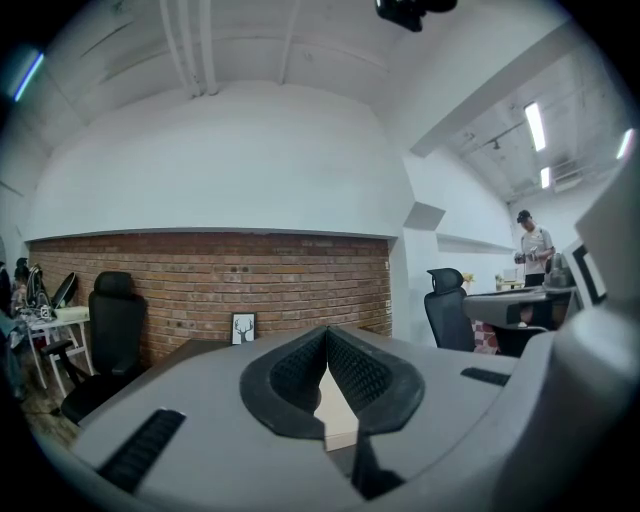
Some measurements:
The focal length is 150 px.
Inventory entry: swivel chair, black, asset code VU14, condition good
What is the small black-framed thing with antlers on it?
It is a framed picture of a deer.

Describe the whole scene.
A fisheye camera looks past a gripper with dark, textured fingers into a room with white upper walls and a band of red-brown brick. Black office chairs stand on the left and right, and a cluttered white table is at the far left. On the right, a person in a dark cap stands near a desk under bright ceiling lights.

Is the point at [275, 146] nearer to the camera than the point at [383, 193], or the other way round? Answer in JSON.
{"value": "point at [275, 146]"}

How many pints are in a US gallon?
There are 8 pints in a US gallon.

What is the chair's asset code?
The chair's asset code is VU14.

Tell me if the brick wall @ [200, 280] is nearer to the camera than 2000 millimetres. Answer in JSON.
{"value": true}

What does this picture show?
A wide-angle view from a gripper shows an office-like room with a wall that is part brick and part white, some black chairs, and a person standing on the right.

